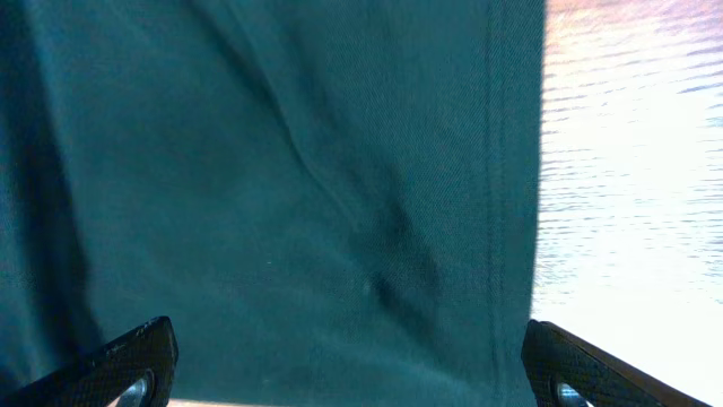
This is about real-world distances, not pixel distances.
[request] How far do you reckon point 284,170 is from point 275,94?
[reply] 32 millimeters
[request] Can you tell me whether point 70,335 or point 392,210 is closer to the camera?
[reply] Point 392,210
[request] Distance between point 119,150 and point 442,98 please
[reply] 152 millimeters
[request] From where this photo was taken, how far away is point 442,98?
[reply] 144 millimeters
